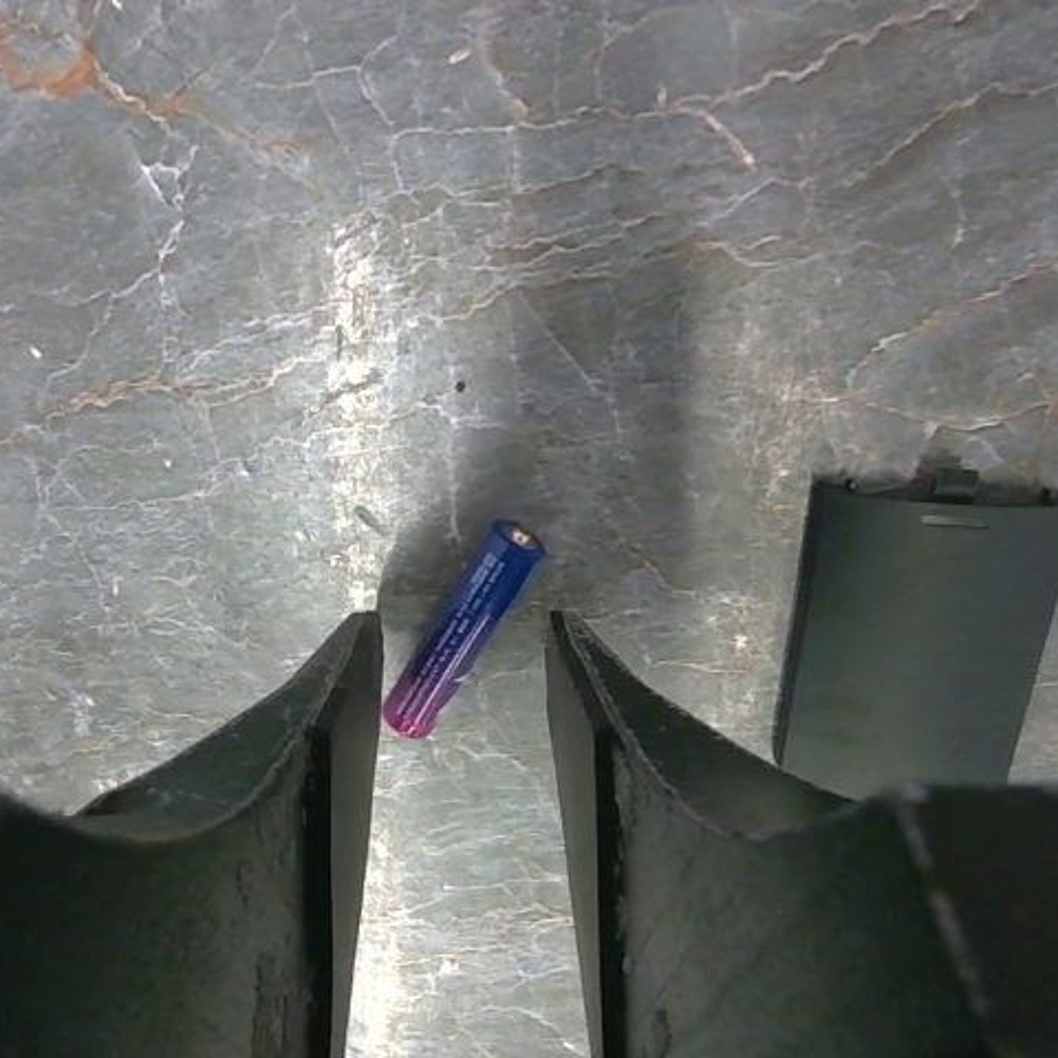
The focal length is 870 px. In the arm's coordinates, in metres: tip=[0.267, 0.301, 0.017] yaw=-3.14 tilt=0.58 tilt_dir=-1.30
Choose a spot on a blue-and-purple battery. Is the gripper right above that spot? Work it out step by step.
Blue-and-purple battery: pixel (510, 552)
Where the gripper would land: (461, 635)
Gap right in the picture ≈ 0.008 m
Gap up in the picture ≈ 0.017 m
Picture right, in the arm's axes = (cos(yaw), sin(yaw)) = (cos(-3.14), sin(-3.14)) = (-1.000, -0.002)
Picture up, in the arm's axes = (-sin(yaw), cos(yaw)) = (0.002, -1.000)
Move = gap right * picture right + gap up * picture up = 0.008 * (-1.000, -0.002) + 0.017 * (0.002, -1.000) = (-0.008, -0.017) m
New position = tip + move = (0.267, 0.301) + (-0.008, -0.017) = (0.259, 0.284) m
Distance to move = sqrt((-0.008)^2 + (-0.017)^2) = 0.019 m
Lined up (within 0.02 m)? 0.019 < 0.02, so yes
